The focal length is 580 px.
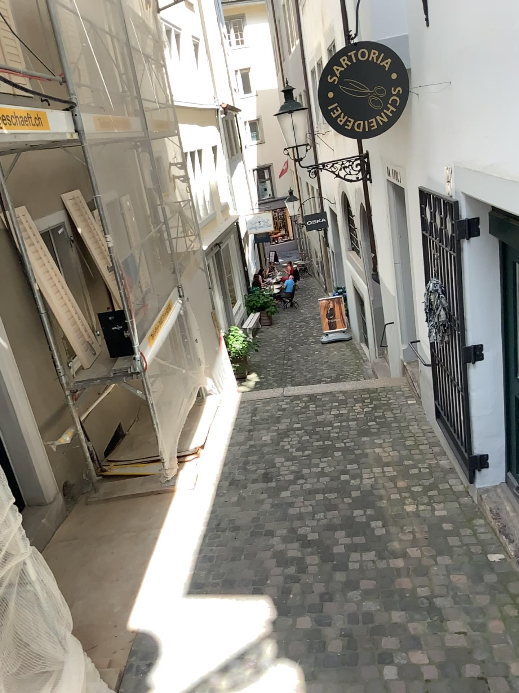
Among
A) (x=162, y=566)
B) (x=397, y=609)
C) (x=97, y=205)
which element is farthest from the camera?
(x=97, y=205)

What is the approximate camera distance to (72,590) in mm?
3986

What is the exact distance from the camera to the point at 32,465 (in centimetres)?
487

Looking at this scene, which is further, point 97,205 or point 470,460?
point 97,205

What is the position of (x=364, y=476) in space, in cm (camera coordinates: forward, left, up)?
(497, -90, -114)

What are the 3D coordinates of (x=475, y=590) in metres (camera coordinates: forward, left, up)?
(3.37, -1.26, -1.44)

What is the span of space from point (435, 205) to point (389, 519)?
233 cm

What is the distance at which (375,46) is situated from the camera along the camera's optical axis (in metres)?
3.77

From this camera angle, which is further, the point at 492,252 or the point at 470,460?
the point at 470,460

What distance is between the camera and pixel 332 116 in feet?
13.0

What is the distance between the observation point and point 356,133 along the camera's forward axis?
3895mm

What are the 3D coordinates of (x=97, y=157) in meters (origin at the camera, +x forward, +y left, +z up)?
(4.71, 1.34, 1.53)

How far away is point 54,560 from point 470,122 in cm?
411

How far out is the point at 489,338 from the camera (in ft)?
12.4

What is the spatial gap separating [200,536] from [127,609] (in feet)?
2.87

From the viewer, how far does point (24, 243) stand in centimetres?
477

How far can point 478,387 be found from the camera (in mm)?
3992

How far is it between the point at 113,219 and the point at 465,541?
11.9 ft

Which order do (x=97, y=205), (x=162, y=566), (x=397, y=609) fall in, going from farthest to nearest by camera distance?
(x=97, y=205), (x=162, y=566), (x=397, y=609)

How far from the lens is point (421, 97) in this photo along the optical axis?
391 cm

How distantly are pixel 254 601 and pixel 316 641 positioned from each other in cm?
55

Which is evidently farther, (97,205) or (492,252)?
(97,205)

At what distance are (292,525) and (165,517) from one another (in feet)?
3.66
